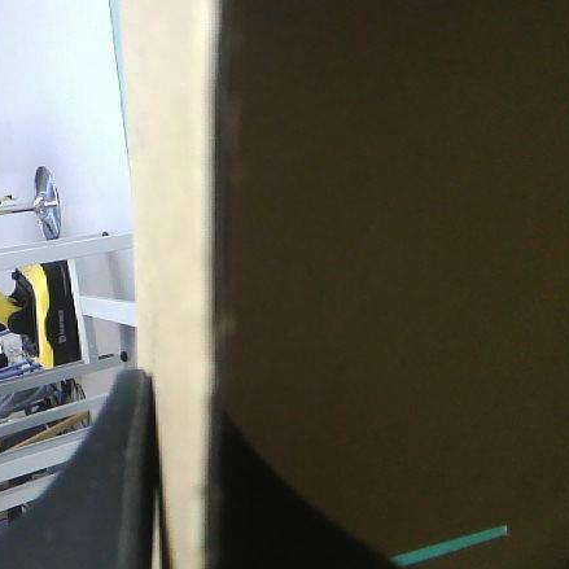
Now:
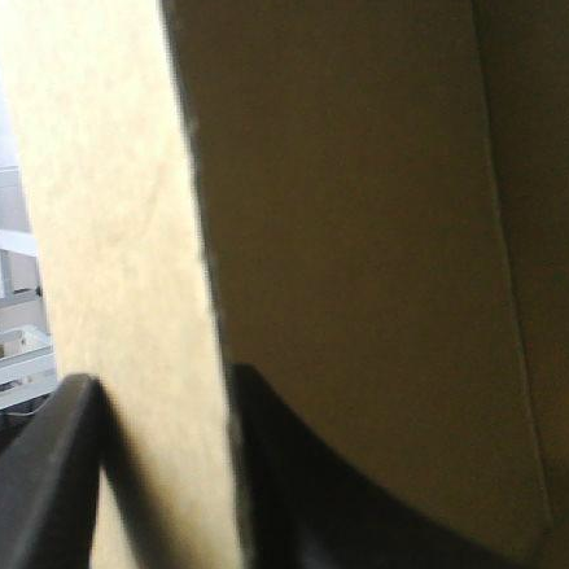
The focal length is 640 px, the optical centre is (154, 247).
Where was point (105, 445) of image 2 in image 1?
moved
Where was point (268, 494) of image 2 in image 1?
on the gripper
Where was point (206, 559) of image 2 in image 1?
out of view
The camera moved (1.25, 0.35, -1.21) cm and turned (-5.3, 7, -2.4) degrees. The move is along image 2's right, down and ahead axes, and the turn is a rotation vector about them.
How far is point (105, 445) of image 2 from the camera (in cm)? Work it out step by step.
In image 1: it moved, so can't triangulate
Depth ≈ 10.9 cm
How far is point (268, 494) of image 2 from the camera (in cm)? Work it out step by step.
In image 1: it moves with the camera, so can't triangulate
Depth ≈ 8.4 cm
